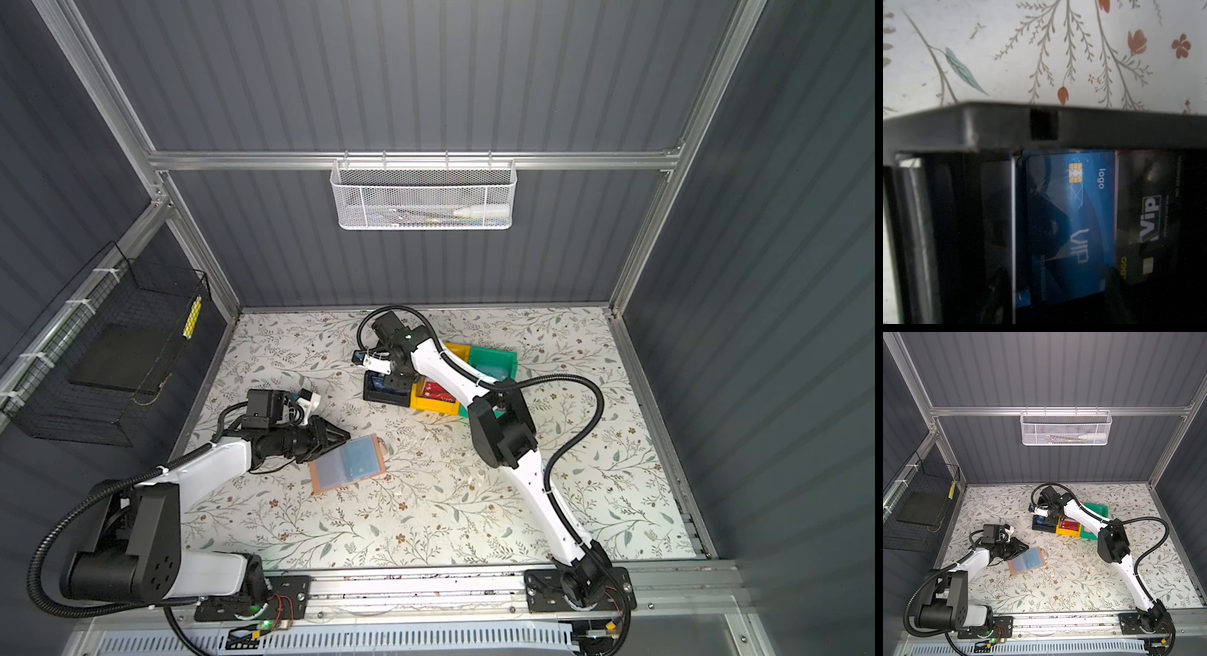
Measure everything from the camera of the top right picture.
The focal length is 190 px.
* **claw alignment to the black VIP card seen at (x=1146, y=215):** right: 2.2 inches, up: 0.2 inches
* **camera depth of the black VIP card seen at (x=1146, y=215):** 5.1 inches
